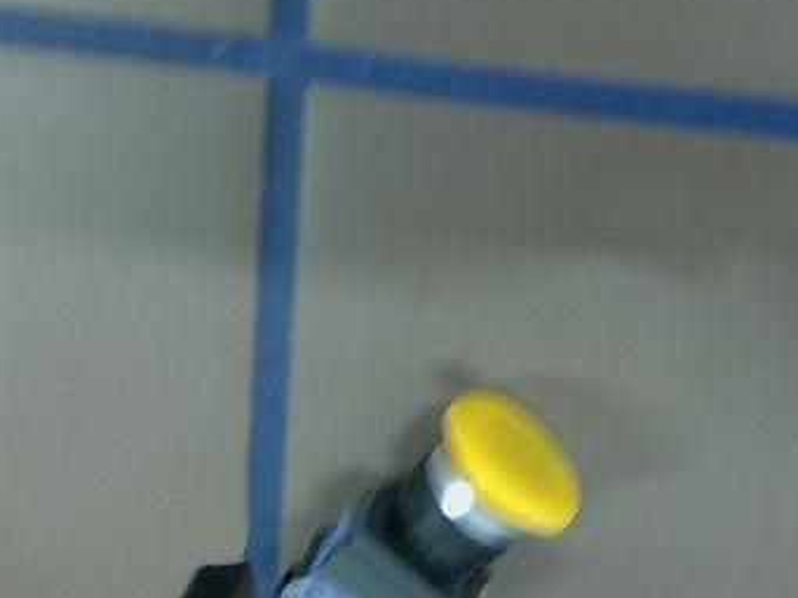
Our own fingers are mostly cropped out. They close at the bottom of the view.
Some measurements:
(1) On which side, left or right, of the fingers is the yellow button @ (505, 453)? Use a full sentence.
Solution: From the hand's current position, the yellow button @ (505, 453) is to the left.
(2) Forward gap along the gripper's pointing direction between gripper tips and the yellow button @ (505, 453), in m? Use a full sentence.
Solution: Depth-wise, along the approach, the yellow button @ (505, 453) lies in front of the fingers by 0.092 m.
